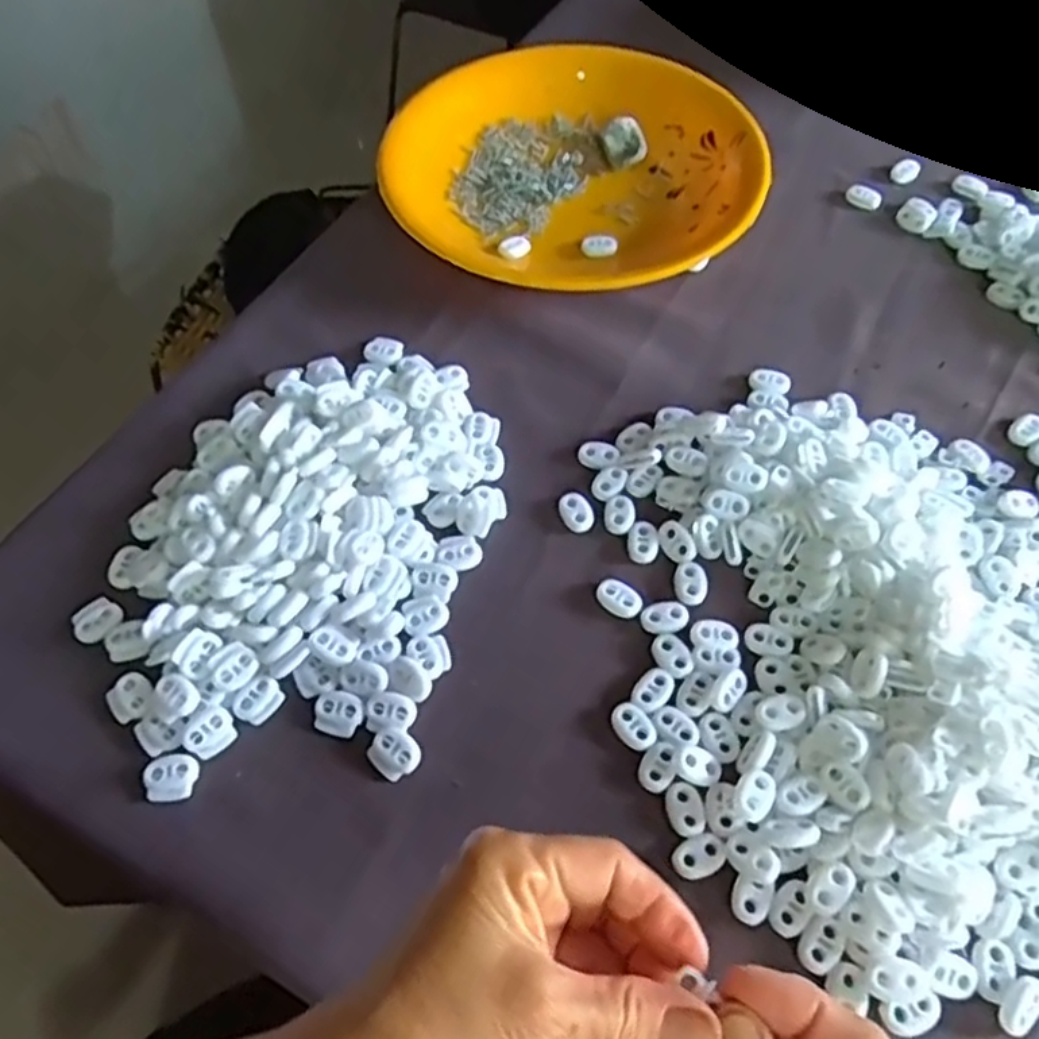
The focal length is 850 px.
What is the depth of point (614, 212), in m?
0.541
